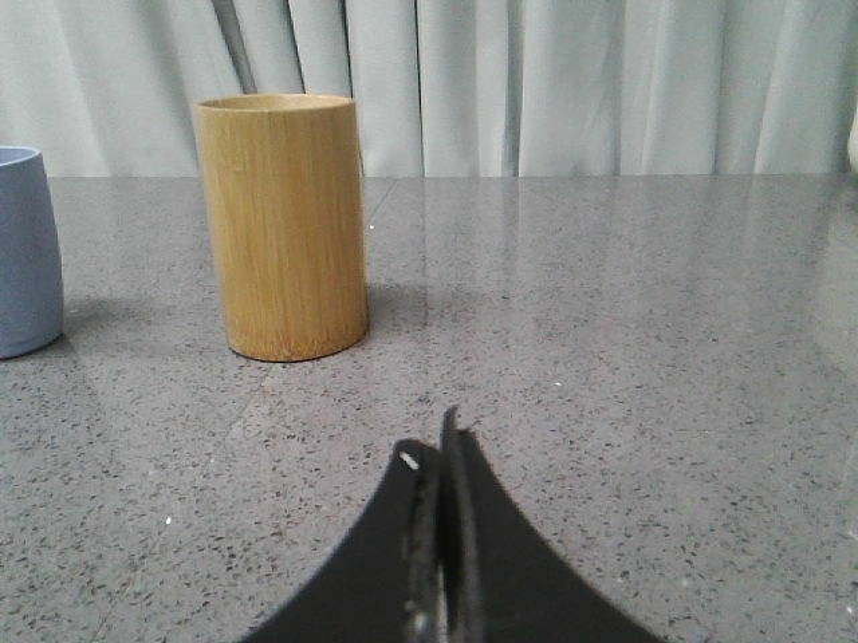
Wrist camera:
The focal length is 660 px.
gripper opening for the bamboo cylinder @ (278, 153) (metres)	0.076
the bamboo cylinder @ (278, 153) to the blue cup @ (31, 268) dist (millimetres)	159
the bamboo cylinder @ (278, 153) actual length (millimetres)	149
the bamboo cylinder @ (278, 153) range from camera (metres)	0.310
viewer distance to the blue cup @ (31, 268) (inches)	14.1
